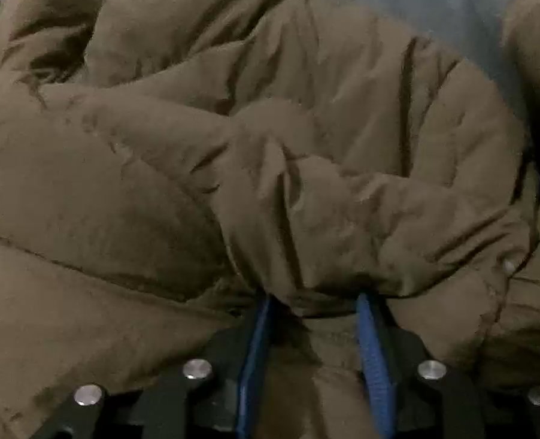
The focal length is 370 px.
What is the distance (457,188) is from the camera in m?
0.11

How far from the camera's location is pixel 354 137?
0.423 ft

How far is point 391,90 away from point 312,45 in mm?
41

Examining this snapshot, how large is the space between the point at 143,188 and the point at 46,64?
12.0 centimetres

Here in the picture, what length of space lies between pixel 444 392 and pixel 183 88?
0.14m

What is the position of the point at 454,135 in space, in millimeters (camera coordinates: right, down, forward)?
(69, -32, 123)

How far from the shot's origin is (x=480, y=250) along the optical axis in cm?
10.2

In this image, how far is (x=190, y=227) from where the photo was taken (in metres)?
0.12

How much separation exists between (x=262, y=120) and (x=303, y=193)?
0.04 m

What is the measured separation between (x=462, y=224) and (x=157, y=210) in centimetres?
9.6

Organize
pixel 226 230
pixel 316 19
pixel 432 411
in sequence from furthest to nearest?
pixel 316 19 → pixel 226 230 → pixel 432 411

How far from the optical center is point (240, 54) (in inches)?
5.68

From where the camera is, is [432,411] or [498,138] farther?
[498,138]

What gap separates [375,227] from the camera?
10.8cm

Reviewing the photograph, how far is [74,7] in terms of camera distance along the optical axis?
0.541 ft

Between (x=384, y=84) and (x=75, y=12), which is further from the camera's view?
(x=75, y=12)

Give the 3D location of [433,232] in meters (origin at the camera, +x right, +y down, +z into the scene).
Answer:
(0.049, 0.004, 0.103)

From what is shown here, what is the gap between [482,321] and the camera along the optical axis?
92 millimetres

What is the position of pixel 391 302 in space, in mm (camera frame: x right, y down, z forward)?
(38, 27, 109)

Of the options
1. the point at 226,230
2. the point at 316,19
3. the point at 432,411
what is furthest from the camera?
the point at 316,19

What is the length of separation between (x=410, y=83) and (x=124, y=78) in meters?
0.13

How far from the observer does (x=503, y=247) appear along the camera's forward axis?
9.9 cm

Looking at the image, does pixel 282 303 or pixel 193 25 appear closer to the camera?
pixel 282 303
